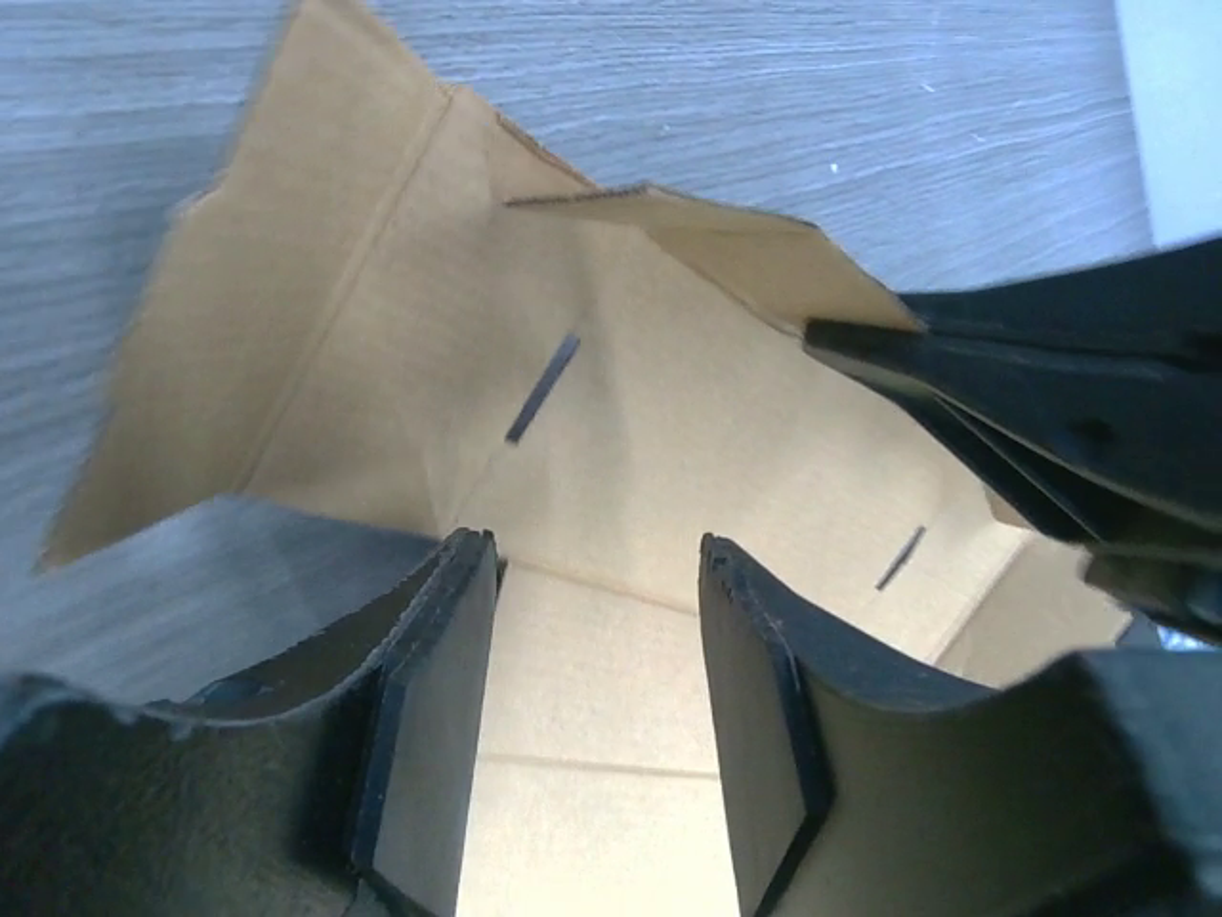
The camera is 0.184 m above the work surface.
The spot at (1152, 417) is 0.144 m above the work surface.
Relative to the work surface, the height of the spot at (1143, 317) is 0.141 m.
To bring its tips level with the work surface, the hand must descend 0.063 m.
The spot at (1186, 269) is 0.147 m above the work surface.
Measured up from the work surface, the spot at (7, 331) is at 0.000 m.
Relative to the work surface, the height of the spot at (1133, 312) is 0.140 m.
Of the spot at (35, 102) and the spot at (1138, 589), the spot at (35, 102) is lower.
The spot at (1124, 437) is 0.141 m above the work surface.
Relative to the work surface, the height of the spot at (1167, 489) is 0.148 m.
